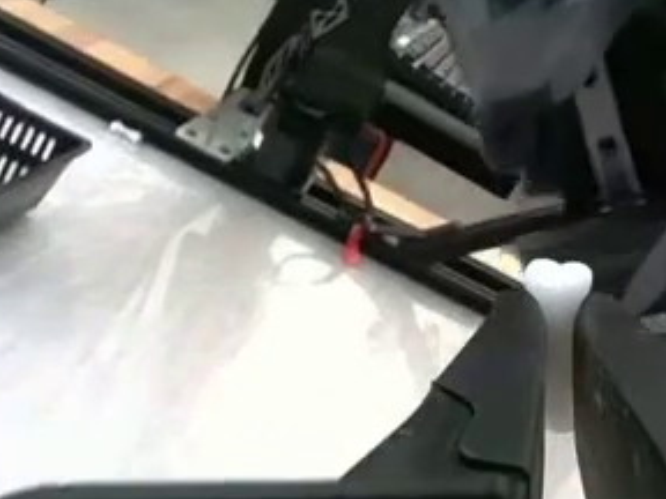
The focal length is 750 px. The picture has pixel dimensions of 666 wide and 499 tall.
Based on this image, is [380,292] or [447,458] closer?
[447,458]

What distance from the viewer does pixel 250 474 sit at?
1.307 feet

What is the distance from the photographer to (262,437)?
424 millimetres

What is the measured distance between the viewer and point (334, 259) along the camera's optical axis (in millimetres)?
627

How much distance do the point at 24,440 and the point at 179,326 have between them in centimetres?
12.2

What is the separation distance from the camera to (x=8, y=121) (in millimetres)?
500

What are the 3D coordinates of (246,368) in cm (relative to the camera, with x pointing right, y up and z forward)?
(-4.8, -6.9, 46.7)

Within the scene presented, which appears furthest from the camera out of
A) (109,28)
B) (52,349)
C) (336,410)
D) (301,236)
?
(109,28)

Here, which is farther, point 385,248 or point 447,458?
point 385,248

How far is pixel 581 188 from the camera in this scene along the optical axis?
0.671ft

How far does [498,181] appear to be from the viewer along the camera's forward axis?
947mm

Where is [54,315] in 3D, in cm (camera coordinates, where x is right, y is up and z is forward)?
(-14.4, -3.4, 43.8)

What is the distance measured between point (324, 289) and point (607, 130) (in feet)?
1.324

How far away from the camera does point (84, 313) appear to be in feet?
1.478

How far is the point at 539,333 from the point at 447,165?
0.880 m

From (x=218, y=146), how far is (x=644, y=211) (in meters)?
0.516

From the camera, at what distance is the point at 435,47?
3.583 ft
